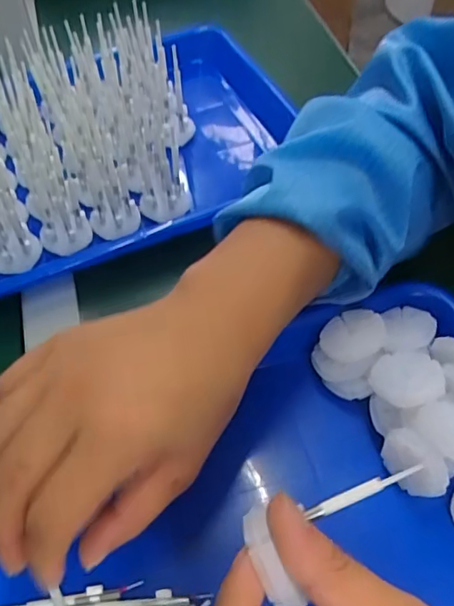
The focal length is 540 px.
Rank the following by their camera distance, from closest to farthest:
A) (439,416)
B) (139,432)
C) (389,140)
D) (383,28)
1. (139,432)
2. (439,416)
3. (389,140)
4. (383,28)

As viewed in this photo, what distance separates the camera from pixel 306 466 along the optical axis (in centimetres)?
32.2

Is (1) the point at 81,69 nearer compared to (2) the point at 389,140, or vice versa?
(2) the point at 389,140

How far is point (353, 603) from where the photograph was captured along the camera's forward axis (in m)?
0.172

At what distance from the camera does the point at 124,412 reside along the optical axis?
8.65 inches

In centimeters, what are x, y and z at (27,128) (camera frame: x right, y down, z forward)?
(-16.3, -14.1, 44.4)

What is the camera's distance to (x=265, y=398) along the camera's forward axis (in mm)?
338

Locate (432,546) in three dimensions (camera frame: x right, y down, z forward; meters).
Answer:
(0.110, 0.131, 0.287)

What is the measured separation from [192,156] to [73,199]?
0.113m

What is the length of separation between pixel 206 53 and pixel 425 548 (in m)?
0.472

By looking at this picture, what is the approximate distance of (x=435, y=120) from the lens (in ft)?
1.123

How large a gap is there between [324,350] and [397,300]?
0.204ft

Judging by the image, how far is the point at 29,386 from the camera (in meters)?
0.237

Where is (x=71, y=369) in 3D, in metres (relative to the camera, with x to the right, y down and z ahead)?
(-0.069, 0.030, 0.234)

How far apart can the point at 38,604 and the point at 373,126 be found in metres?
0.314

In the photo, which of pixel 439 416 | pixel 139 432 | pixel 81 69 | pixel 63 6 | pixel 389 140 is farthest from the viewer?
pixel 63 6

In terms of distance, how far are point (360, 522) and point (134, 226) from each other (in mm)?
263

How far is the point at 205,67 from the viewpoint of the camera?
55.6cm

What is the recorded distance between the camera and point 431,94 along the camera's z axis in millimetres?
338

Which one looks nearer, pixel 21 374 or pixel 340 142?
pixel 21 374

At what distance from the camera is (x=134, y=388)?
23.1 centimetres

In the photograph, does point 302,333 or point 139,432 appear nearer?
point 139,432
